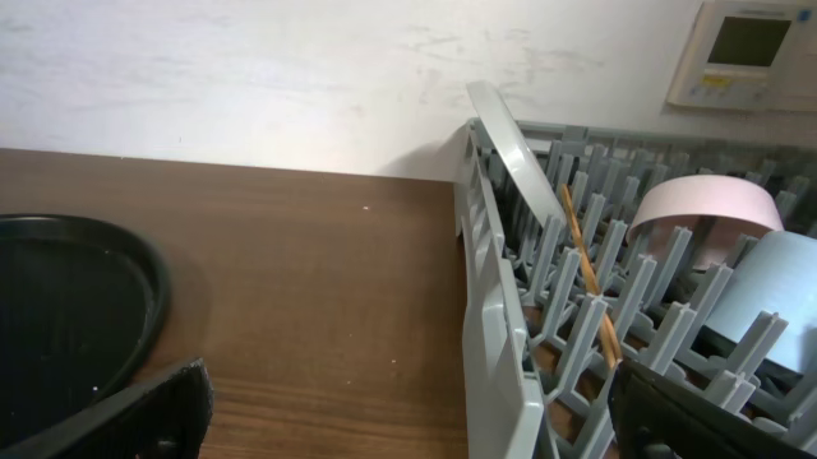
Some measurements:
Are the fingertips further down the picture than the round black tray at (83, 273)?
Yes.
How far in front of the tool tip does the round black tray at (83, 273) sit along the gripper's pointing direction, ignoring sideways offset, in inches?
The forward offset of the round black tray at (83, 273) from the gripper's fingertips along the gripper's pointing direction is 10.0 in.
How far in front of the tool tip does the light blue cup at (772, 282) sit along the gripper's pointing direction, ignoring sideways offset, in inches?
The forward offset of the light blue cup at (772, 282) from the gripper's fingertips along the gripper's pointing direction is 6.7 in.
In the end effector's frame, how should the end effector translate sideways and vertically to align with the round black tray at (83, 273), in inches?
The sideways and vertical offset from the gripper's axis to the round black tray at (83, 273) is 11.8 in to the left and 4.9 in down.
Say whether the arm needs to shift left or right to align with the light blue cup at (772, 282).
Relative to the gripper, the light blue cup at (772, 282) is on the right.
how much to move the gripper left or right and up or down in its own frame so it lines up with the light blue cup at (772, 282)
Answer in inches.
The sideways and vertical offset from the gripper's axis to the light blue cup at (772, 282) is 9.9 in to the right and 3.1 in down.
